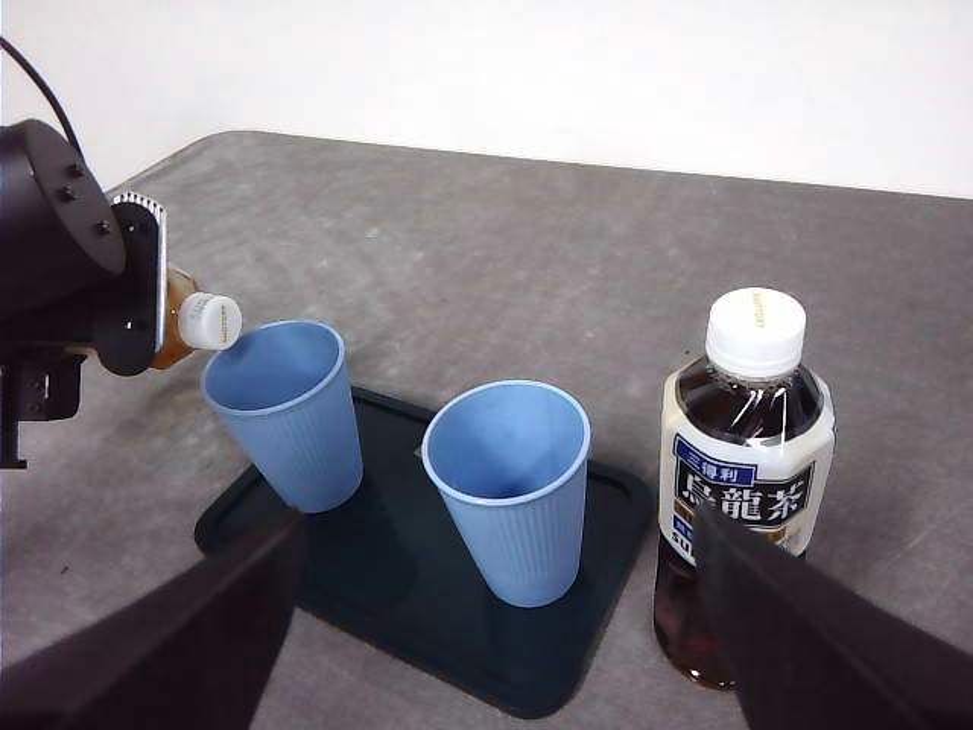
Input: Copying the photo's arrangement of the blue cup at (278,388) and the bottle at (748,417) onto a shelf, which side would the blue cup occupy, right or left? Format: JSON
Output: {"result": "left"}
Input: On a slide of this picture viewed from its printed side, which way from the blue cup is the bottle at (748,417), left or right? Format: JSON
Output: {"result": "right"}
